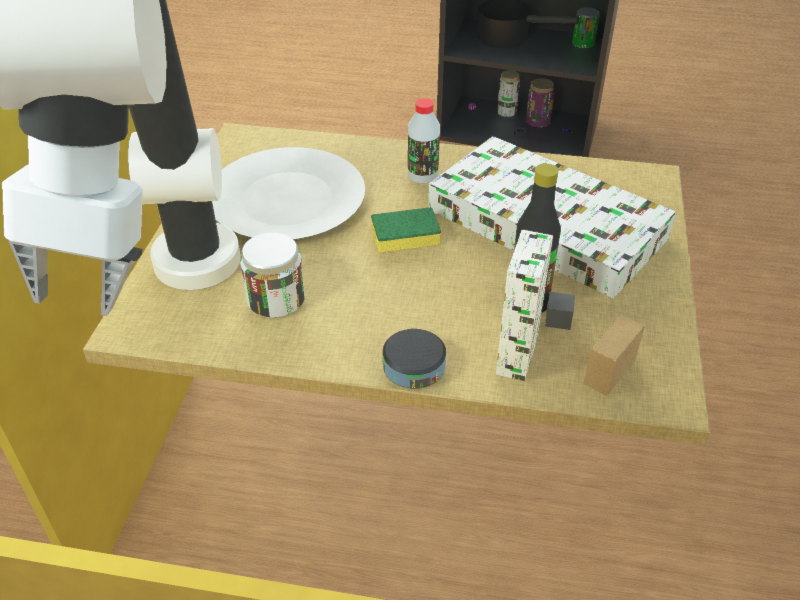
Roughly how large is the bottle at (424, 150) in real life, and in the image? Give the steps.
Actual size: about 14.6 cm
Edges: (424, 98), (424, 182)
Size in the image = 182 - 98 = 84 px
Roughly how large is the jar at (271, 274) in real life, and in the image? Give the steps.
Actual size: about 11.9 cm
Edges: (268, 233), (276, 316)
Size in the image = sqrt((276 - 268)^2 + (316 - 233)^2) = 83 px
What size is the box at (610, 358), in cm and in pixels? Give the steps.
Actual size: about 10.5 cm
Edges: (588, 386), (638, 323)
Size in the image = sqrt((638 - 588)^2 + (386 - 323)^2) = 80 px
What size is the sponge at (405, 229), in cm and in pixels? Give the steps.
Actual size: about 10.5 cm
Edges: (373, 233), (438, 225)
Size in the image = sqrt((438 - 373)^2 + (233 - 225)^2) = 65 px
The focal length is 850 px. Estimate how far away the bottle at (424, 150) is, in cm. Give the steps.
Depth = focal length * actual size / size in the image = 850 * 14.6 / 84 = 147.7 cm
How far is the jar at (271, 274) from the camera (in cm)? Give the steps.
Depth = focal length * actual size / size in the image = 850 * 11.9 / 83 = 121.9 cm
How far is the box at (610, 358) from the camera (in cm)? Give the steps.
Depth = focal length * actual size / size in the image = 850 * 10.5 / 80 = 111.6 cm
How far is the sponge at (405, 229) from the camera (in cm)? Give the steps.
Depth = focal length * actual size / size in the image = 850 * 10.5 / 65 = 137.3 cm
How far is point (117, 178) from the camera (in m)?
0.667
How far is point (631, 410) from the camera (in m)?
1.095
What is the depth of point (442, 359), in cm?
111.6
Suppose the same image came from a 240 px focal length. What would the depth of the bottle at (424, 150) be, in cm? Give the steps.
Depth = focal length * actual size / size in the image = 240 * 14.6 / 84 = 41.7 cm
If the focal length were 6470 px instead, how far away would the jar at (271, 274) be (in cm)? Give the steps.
Depth = focal length * actual size / size in the image = 6470 * 11.9 / 83 = 927.6 cm
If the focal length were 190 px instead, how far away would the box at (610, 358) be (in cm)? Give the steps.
Depth = focal length * actual size / size in the image = 190 * 10.5 / 80 = 24.9 cm
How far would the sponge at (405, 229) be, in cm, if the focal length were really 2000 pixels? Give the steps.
Depth = focal length * actual size / size in the image = 2000 * 10.5 / 65 = 323.1 cm
